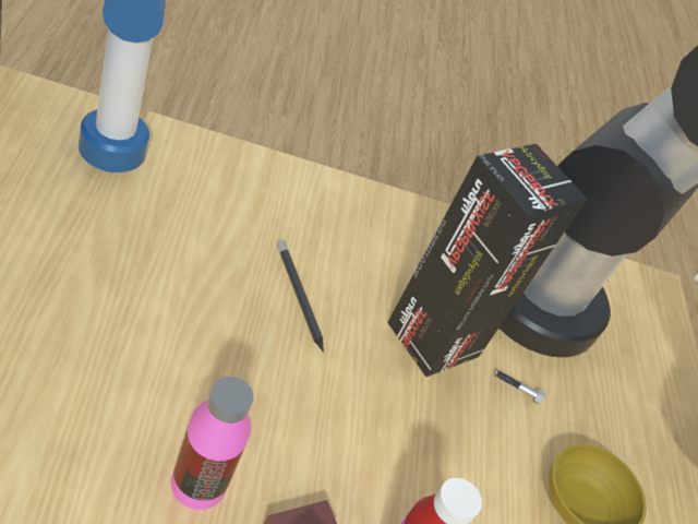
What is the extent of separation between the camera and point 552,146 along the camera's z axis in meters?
2.86

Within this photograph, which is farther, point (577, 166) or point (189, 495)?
point (577, 166)

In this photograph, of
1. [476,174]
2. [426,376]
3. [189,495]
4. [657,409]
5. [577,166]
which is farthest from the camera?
[657,409]

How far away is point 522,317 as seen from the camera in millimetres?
891

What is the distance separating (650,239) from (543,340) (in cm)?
16.6

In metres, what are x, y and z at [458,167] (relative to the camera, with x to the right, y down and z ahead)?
(0.324, -0.279, 2.629)

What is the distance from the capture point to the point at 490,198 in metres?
0.72

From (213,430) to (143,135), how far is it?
1.276ft

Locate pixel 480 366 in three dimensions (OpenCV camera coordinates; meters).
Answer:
(0.129, 0.103, 0.876)

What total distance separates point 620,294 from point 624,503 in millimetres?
291

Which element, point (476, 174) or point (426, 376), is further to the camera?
point (426, 376)

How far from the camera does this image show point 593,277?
34.21 inches

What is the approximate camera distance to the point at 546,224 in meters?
0.72

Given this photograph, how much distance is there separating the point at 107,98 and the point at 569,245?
1.521 ft

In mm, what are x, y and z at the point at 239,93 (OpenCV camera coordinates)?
(-313, -482, 2546)

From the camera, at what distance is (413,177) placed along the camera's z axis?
253.2cm

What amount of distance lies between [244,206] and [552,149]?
6.861ft

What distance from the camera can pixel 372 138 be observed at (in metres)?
2.60

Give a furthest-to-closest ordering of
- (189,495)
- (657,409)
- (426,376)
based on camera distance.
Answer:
(657,409) → (426,376) → (189,495)

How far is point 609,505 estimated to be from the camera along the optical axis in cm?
80.3

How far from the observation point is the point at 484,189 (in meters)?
0.72

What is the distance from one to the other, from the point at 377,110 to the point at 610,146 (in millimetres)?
1971

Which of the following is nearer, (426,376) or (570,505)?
(570,505)
